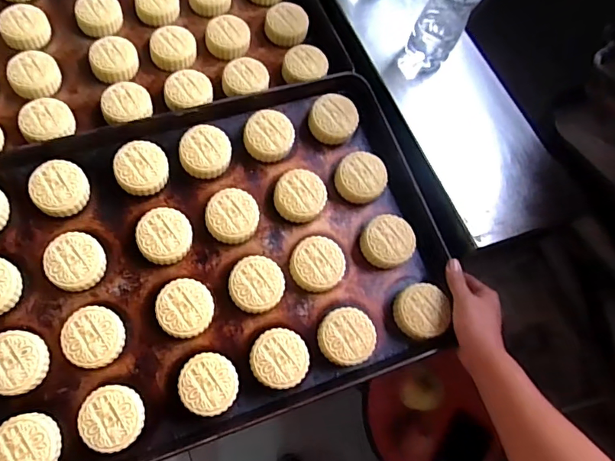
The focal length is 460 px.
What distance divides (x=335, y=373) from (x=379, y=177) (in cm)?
26.0

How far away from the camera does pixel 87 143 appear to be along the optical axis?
561mm

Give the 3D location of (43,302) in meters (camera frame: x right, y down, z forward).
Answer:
(-0.313, 0.086, 0.510)

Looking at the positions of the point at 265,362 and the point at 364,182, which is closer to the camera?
the point at 265,362

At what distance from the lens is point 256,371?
0.521 metres

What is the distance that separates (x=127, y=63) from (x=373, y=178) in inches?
15.13

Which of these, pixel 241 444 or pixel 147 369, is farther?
pixel 241 444

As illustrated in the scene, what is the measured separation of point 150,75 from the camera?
66.8 cm

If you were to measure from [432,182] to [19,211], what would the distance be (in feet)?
1.733

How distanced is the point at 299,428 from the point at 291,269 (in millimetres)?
1103

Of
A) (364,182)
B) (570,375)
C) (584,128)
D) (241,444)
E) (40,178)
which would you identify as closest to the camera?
(40,178)

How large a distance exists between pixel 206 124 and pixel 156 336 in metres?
0.279

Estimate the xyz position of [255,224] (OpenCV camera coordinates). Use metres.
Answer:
(-0.068, -0.007, 0.574)

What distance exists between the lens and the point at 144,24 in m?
0.712

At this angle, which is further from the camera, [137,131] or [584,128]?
[584,128]

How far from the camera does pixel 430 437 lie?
0.894 meters

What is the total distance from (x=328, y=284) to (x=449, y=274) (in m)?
0.151

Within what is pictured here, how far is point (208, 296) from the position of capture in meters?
0.532

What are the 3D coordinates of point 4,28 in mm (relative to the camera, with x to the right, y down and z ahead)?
(-438, -290, 624)

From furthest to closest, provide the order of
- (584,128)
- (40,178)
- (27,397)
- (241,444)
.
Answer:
(241,444) → (584,128) → (40,178) → (27,397)

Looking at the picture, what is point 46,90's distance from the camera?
0.611m

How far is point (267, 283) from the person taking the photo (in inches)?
21.54

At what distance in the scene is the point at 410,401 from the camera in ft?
2.943
